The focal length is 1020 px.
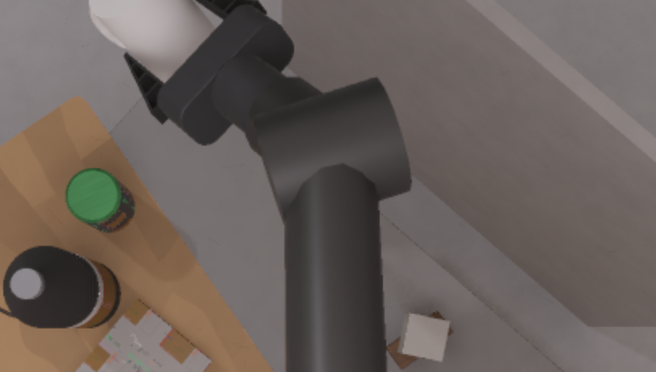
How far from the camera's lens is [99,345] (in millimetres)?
1269

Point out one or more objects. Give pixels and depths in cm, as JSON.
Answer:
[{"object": "bottle", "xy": [60, 290], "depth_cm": 102.8}, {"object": "cube", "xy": [424, 337], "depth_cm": 123.5}, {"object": "mug", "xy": [147, 13], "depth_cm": 96.7}]

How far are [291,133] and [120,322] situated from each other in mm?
578

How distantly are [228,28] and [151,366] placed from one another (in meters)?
0.52

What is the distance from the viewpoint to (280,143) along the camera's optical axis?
786 mm

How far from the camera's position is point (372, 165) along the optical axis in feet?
2.60

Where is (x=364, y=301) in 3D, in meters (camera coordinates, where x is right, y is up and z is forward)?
(0.027, -0.084, 0.741)

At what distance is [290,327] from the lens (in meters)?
0.74

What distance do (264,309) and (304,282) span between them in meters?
0.56

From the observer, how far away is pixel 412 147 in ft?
6.03

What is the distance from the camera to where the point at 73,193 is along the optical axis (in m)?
1.19

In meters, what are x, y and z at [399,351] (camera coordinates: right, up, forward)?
(0.089, -0.205, 1.255)

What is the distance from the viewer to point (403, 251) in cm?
132.0

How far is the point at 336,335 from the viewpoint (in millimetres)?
722
